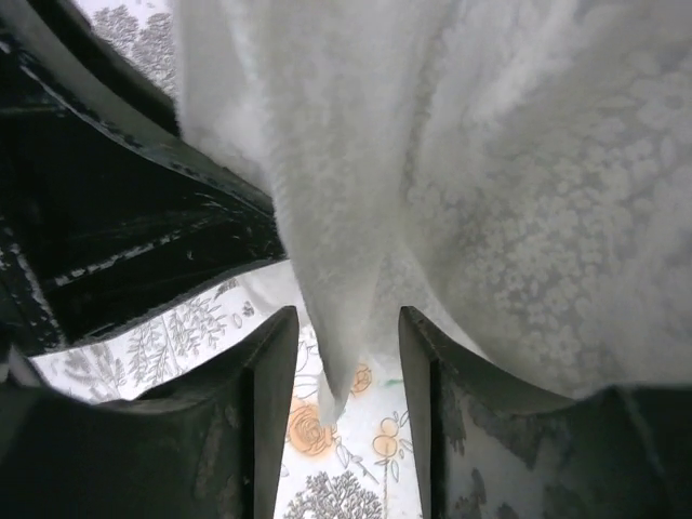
estimated 3D distance, the spot at (43, 25) to the spot at (61, 300):
6.1 centimetres.
camera depth of the spot at (209, 106):
11.9 centimetres.
viewer distance to the spot at (205, 231):
12.4 centimetres.
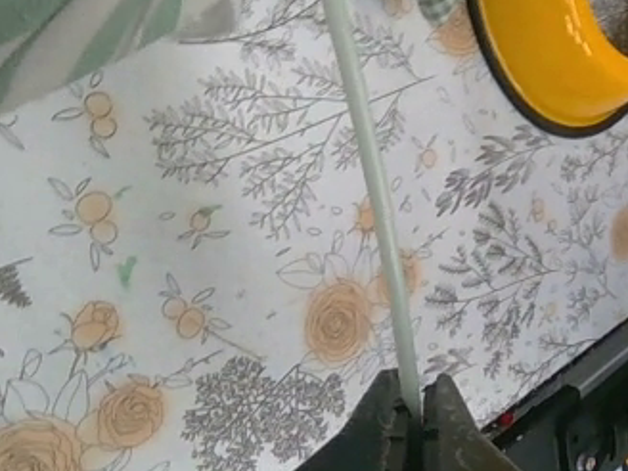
estimated 3D distance, the spot at (246, 98) to the spot at (14, 462):
16.4 centimetres.
camera depth of the spot at (23, 357):
27.7 centimetres.
viewer distance to the spot at (14, 462):
27.8 centimetres.
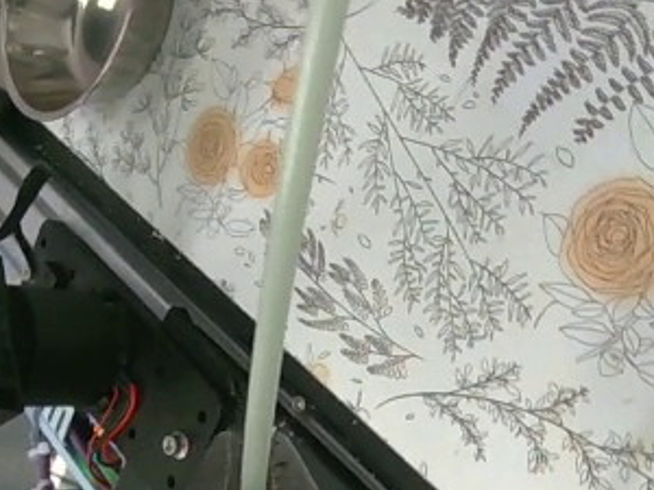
estimated 3D distance, the spot at (447, 360) to the spot at (5, 262):
33.9 centimetres.
camera depth of the spot at (162, 292):
44.9 centimetres.
viewer distance to the spot at (447, 360):
32.8 centimetres.
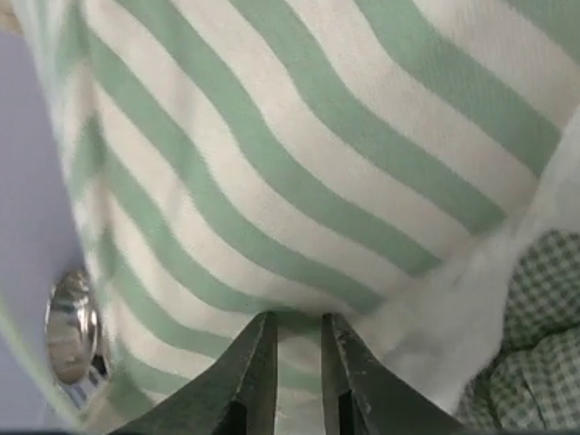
estimated 3D distance, the spot at (297, 279) to the spot at (130, 10):
6.5 centimetres.
camera depth of the spot at (297, 279):
13.2 centimetres.
viewer distance to the spot at (78, 286):
72.3 centimetres.
